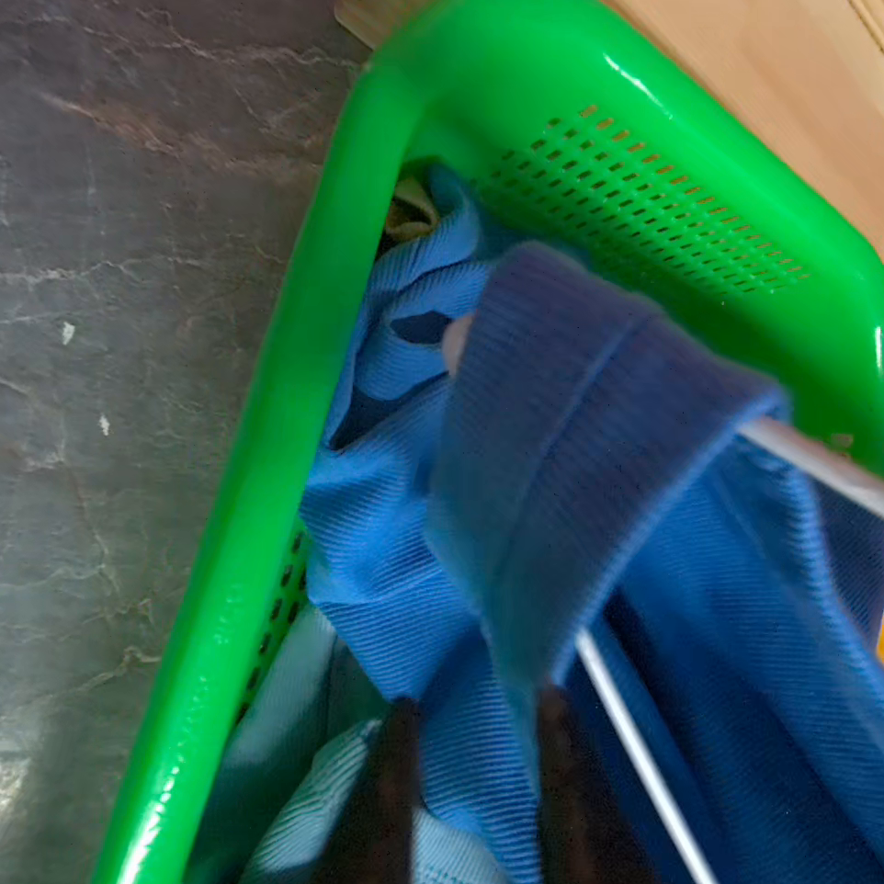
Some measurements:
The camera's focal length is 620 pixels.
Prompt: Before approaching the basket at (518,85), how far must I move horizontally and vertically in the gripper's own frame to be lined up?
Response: 12mm to the right, 76mm up

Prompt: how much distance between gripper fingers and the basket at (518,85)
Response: Around 156mm

